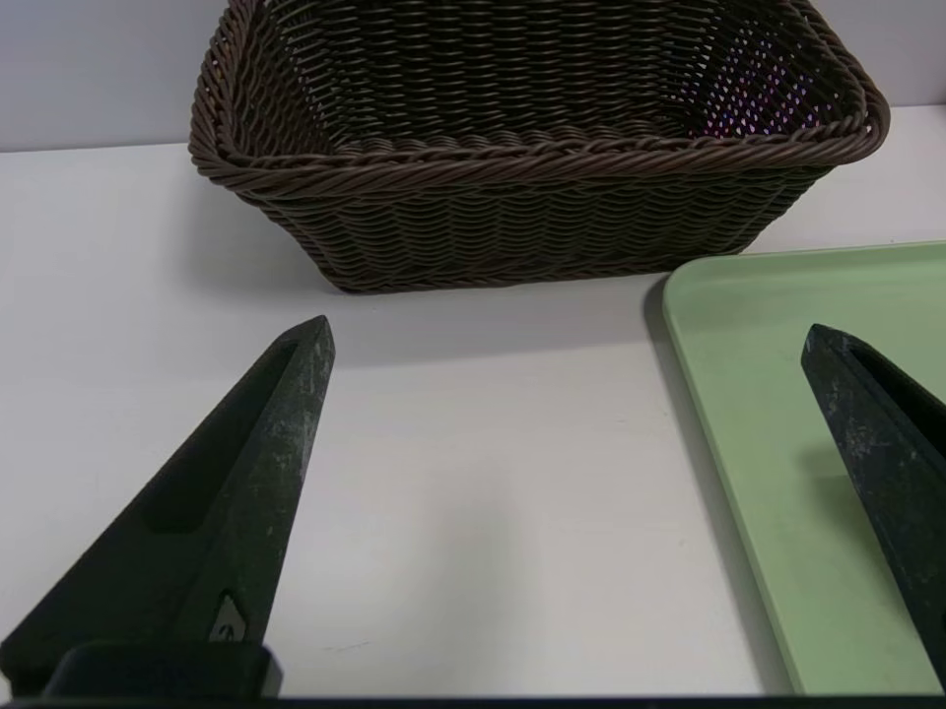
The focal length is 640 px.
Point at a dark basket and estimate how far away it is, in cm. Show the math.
Position in the image: (524, 168)
Edges: (189, 145), (877, 145)
Size in the image = 877 - 189 = 688 px
True size ~ 28.0 cm
Depth = focal length * true size / size in the image = 640 * 28.0 / 688 = 26.0 cm
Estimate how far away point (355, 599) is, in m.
0.238
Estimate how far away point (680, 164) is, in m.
0.252
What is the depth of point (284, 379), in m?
0.101
